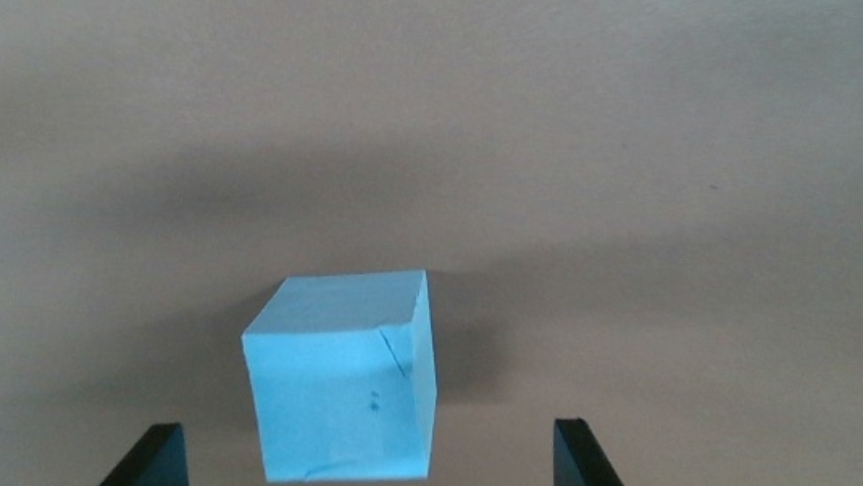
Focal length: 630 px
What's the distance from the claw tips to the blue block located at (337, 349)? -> ~1.4 in
